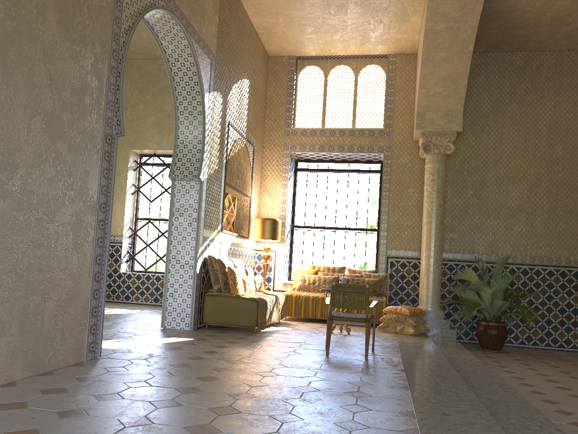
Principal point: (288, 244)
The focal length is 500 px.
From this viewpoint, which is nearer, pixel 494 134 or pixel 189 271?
pixel 189 271

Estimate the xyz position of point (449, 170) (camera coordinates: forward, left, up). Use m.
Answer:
(14.40, -4.61, 2.15)

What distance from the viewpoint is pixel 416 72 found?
579 inches

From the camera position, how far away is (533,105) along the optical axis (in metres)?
14.1

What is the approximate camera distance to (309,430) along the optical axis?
4.30m

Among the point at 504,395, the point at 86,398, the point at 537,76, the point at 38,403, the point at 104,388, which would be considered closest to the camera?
the point at 38,403

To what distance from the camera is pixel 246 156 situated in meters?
13.7

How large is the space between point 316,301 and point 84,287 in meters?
7.85

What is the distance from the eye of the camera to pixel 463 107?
13.3 meters

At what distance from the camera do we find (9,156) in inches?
201

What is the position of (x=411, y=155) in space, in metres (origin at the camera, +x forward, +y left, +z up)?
(14.62, -3.58, 2.63)

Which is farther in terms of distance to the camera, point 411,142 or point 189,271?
point 411,142

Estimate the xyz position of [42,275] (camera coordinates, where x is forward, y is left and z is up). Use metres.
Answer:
(5.70, 2.81, -0.35)

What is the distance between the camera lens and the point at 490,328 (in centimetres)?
1246

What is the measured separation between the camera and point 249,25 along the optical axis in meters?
13.3

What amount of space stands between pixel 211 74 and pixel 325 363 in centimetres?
668

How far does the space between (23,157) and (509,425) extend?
236 inches

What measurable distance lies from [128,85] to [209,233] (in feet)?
26.6

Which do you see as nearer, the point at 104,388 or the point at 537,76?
the point at 104,388

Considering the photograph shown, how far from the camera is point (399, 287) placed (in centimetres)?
1445

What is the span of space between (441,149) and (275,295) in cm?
606

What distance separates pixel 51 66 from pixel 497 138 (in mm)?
12176

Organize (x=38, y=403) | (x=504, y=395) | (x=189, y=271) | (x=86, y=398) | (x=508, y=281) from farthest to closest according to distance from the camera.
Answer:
(x=508, y=281) → (x=189, y=271) → (x=504, y=395) → (x=86, y=398) → (x=38, y=403)
